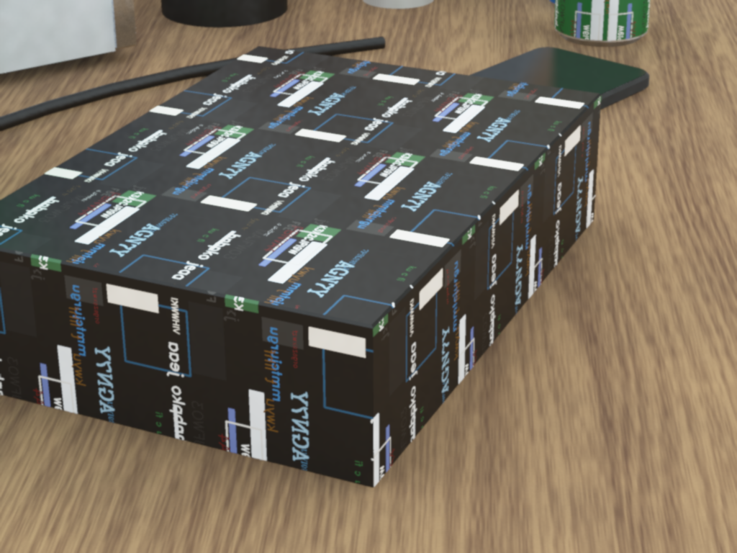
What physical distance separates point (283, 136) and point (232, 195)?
6.0 centimetres

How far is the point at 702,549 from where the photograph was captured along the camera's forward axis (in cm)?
47.3

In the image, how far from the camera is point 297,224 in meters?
0.544

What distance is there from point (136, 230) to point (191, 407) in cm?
6.4

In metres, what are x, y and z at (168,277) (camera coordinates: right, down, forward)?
(-0.063, 0.000, 0.507)

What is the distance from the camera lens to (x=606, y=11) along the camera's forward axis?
0.888 m

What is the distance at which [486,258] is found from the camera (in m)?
0.563

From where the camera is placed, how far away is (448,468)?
20.18 inches

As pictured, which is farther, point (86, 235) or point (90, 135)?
point (90, 135)

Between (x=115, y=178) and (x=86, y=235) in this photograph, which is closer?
(x=86, y=235)

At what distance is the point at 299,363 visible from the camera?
494 millimetres

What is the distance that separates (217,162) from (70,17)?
0.967 ft

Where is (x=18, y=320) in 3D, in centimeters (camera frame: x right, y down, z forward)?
(-11.7, 1.5, 53.7)

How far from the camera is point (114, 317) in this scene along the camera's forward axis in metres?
0.519

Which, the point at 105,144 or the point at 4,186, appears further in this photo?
the point at 4,186

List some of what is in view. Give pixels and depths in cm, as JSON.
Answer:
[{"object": "box", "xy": [293, 254], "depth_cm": 52.2}]

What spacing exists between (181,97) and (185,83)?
0.635 ft

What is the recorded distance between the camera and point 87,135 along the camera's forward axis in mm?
782
